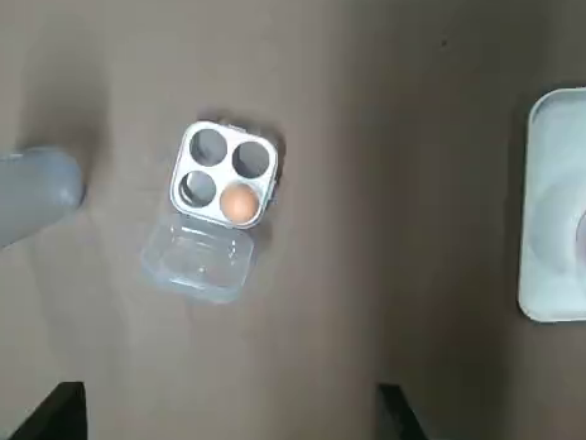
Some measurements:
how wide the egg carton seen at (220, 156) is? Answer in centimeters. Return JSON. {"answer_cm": 10.9}
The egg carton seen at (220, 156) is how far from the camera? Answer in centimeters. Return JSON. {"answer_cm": 53.5}
